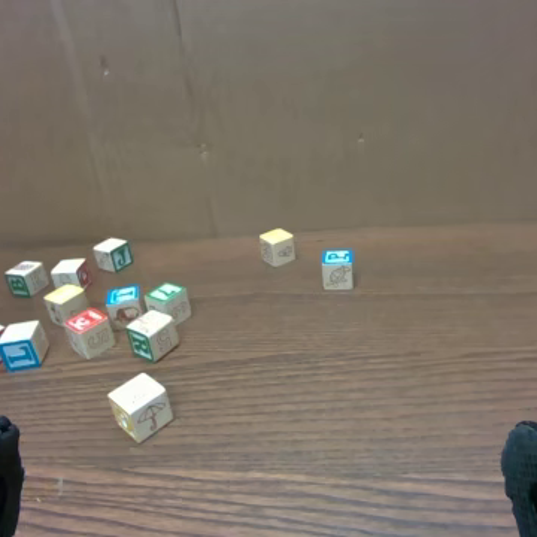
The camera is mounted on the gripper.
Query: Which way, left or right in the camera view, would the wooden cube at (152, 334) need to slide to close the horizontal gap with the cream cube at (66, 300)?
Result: left
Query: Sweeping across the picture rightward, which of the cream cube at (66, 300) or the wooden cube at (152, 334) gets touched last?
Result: the wooden cube
